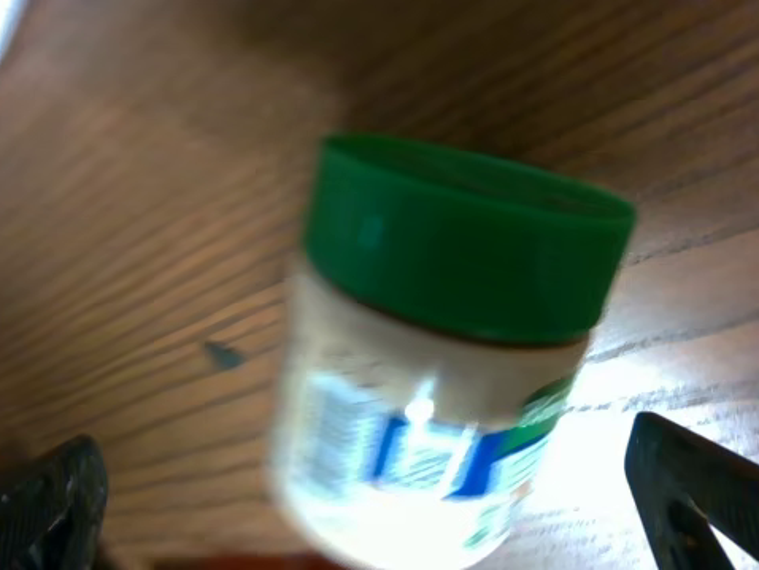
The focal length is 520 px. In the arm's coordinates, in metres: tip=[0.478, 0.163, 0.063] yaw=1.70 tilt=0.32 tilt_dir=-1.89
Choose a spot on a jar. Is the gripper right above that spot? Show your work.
Jar: pixel (453, 316)
Spot straight below the gripper: (351, 471)
Error right in the picture ≈ 0.016 m
Error up in the picture ≈ 0.030 m
Picture right, in the arm's axes = (cos(yaw), sin(yaw)) = (cos(1.70), sin(1.70)) = (-0.129, 0.992)
Picture up, in the arm's axes = (-sin(yaw), cos(yaw)) = (-0.992, -0.129)
Move = error right · picture right + error up · picture up = 0.016 · (-0.129, 0.992) + 0.030 · (-0.992, -0.129) = (-0.032, 0.012) m
Goal = tip + move = (0.478, 0.163) + (-0.032, 0.012) = (0.446, 0.175) m
Distance to move = √((-0.032)² + 0.012²) = 0.034 m
Lined up (within 0.02 m)? 0.034 ≥ 0.02, so no
